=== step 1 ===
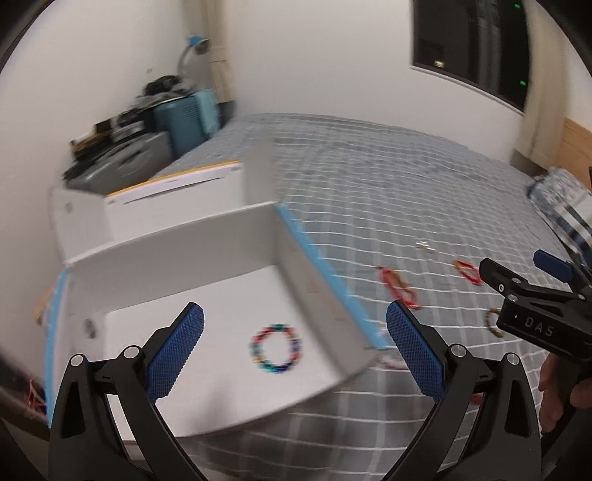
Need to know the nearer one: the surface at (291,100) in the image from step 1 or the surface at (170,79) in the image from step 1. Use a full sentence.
In the comparison between the surface at (291,100) in the image from step 1 and the surface at (170,79) in the image from step 1, the closer to the camera is the surface at (170,79) in the image from step 1.
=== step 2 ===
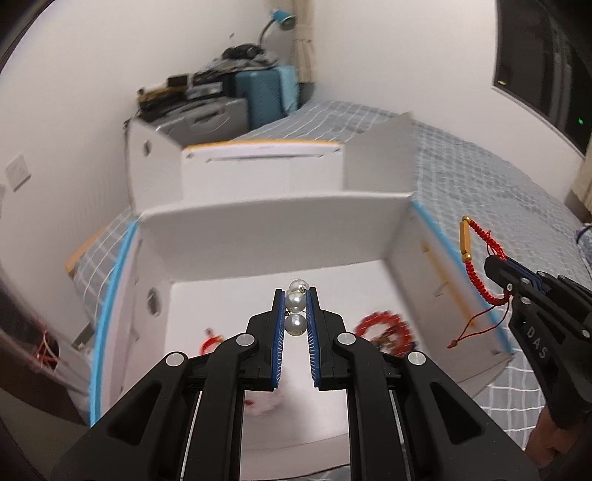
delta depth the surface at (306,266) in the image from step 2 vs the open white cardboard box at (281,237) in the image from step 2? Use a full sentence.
The surface at (306,266) in the image from step 2 sits deeper in the scene than the open white cardboard box at (281,237) in the image from step 2, by 4.8 cm.
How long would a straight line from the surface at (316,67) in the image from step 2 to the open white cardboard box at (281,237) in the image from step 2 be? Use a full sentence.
The vector from the surface at (316,67) in the image from step 2 to the open white cardboard box at (281,237) in the image from step 2 has a length of 120.3 cm.
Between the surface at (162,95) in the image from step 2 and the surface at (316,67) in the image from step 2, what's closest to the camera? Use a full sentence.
Between the surface at (162,95) in the image from step 2 and the surface at (316,67) in the image from step 2, the one that comes first in depth is the surface at (162,95) in the image from step 2.
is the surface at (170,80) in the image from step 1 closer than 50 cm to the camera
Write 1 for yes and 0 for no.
0
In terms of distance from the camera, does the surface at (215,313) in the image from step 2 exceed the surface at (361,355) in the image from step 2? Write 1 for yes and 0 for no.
1
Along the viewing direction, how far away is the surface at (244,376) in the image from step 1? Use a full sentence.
The distance between the lens and the surface at (244,376) in the image from step 1 is 24.1 cm.
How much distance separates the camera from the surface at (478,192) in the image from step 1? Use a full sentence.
From the look of it, the surface at (478,192) in the image from step 1 is 67.6 cm from the camera.
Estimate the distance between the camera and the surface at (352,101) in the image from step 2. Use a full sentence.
From the look of it, the surface at (352,101) in the image from step 2 is 103.7 cm from the camera.
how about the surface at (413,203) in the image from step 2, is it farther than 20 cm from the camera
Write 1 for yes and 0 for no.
1
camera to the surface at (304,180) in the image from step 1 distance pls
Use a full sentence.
The surface at (304,180) in the image from step 1 lies at roughly 65.7 cm from the camera.
